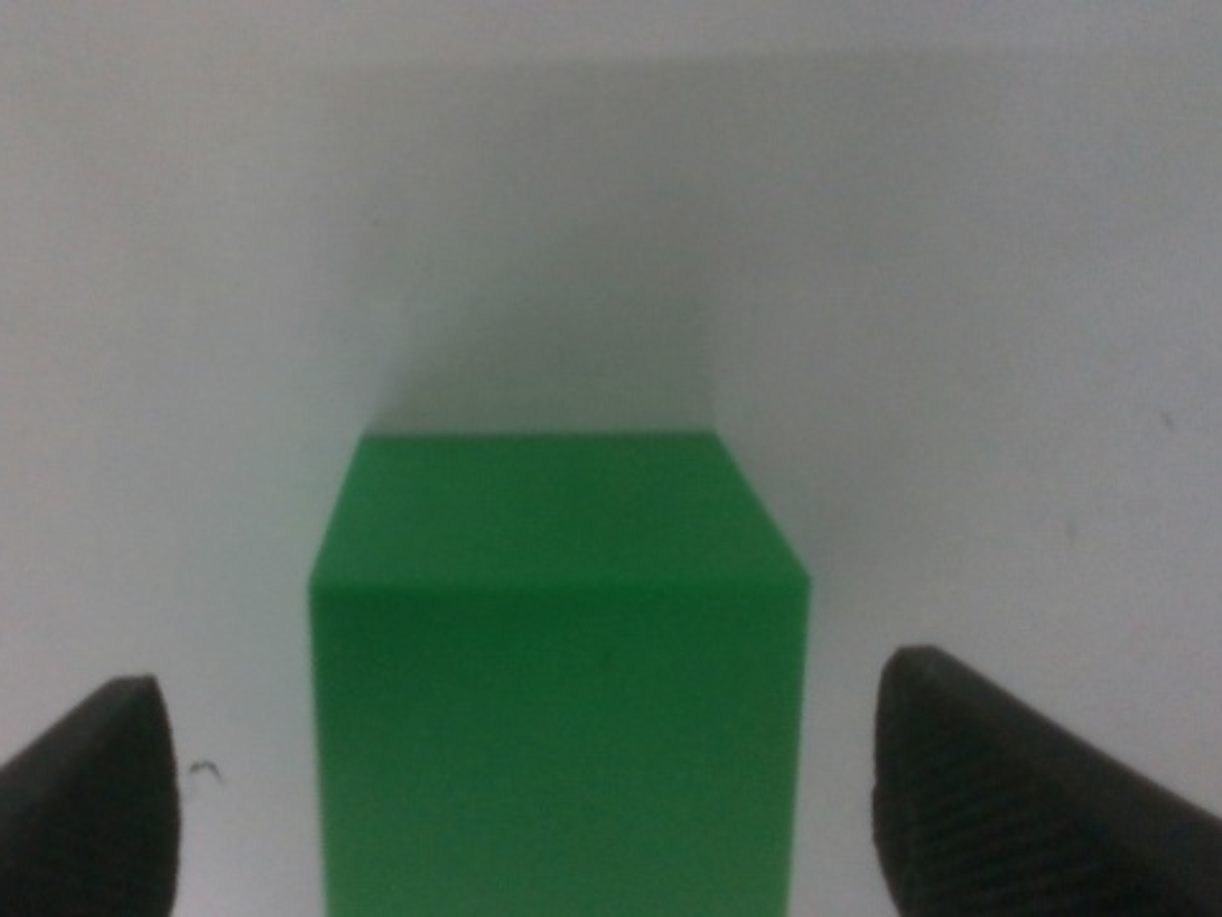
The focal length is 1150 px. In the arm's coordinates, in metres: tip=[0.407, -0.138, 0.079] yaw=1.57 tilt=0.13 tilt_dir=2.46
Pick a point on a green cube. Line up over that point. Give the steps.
Green cube: pixel (558, 668)
Going straight down, the gripper lands at: (534, 759)
Offset right in the image ≈ 0.003 m
Offset up in the image ≈ 0.010 m
Image right, in the arm's axes = (cos(yaw), sin(yaw)) = (cos(1.57), sin(1.57)) = (0.001, 1.000)
Image up, in the arm's axes = (-sin(yaw), cos(yaw)) = (-1.000, 0.001)
Move = offset right × image right + offset up × image up = 0.003 × (0.001, 1.000) + 0.010 × (-1.000, 0.001) = (-0.010, 0.003) m
Target = tip + move = (0.407, -0.138) + (-0.010, 0.003) = (0.397, -0.135) m
Length of the move = √((-0.010)² + 0.003²) = 0.010 m
Lined up to begin with (within 0.02 m)? 0.010 < 0.02, so yes
